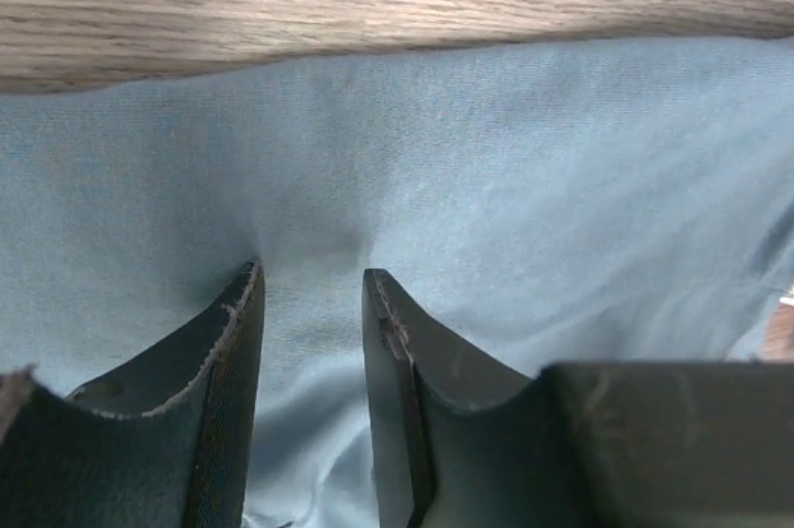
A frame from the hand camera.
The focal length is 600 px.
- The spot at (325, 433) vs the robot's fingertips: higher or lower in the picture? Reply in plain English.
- In the picture, the spot at (325, 433) appears lower than the robot's fingertips.
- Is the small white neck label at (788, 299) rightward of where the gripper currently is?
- yes
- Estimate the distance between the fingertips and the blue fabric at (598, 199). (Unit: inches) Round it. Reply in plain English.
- Distance from the fingertips to the blue fabric at (598, 199): 4 inches.
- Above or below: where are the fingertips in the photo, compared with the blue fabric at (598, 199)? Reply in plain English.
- The fingertips appear below the blue fabric at (598, 199) in the photo.
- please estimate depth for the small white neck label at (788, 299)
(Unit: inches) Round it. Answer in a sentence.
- The small white neck label at (788, 299) is at a depth of 11 inches.
